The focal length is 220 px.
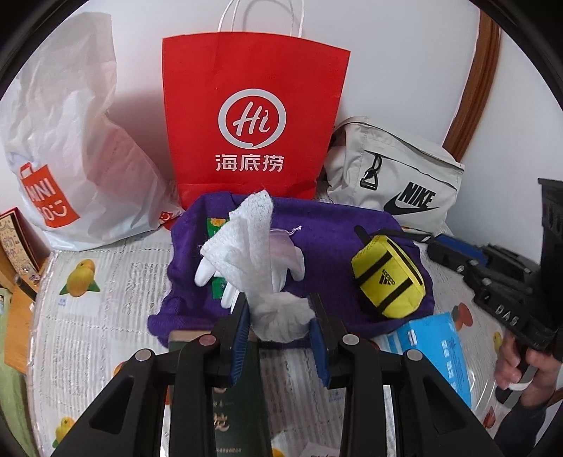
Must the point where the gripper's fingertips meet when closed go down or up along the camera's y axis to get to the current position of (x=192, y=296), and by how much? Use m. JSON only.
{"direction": "down", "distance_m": 0.022}

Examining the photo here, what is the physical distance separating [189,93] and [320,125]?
17.3cm

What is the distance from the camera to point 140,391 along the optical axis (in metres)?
0.05

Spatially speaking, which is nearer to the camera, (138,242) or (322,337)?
(322,337)

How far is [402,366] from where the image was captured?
0.205 ft

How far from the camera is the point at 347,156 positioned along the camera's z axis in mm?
338

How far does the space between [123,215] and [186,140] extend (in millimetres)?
130

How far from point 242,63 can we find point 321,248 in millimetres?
274

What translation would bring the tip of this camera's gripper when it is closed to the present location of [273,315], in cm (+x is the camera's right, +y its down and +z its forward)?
(-0.2, 0.1, -2.6)

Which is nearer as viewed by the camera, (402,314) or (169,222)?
(402,314)

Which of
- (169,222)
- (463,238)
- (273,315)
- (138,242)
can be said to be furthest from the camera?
(463,238)

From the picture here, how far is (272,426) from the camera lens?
163 millimetres

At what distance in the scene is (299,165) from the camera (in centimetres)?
29.8

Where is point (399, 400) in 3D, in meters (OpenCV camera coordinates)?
(0.044, 0.057, 0.054)

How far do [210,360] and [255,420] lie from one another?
0.10 metres

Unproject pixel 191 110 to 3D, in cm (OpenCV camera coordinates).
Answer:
(-10.5, -16.3, 21.1)

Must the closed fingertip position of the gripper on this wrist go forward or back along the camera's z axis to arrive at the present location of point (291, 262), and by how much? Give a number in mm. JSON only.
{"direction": "forward", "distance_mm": 122}

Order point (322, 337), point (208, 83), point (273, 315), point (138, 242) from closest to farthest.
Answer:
point (322, 337) < point (273, 315) < point (208, 83) < point (138, 242)

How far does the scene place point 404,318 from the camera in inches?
9.02

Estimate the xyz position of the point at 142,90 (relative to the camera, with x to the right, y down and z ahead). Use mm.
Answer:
(-226, -257, 237)

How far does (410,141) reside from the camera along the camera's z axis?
1.006ft

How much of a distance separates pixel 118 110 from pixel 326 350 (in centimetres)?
43.2

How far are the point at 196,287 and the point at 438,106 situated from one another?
687mm

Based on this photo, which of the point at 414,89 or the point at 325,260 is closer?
the point at 325,260

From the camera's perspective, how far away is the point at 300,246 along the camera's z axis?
1.037 feet

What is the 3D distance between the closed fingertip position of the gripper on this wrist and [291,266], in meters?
0.12

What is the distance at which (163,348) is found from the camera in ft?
0.65
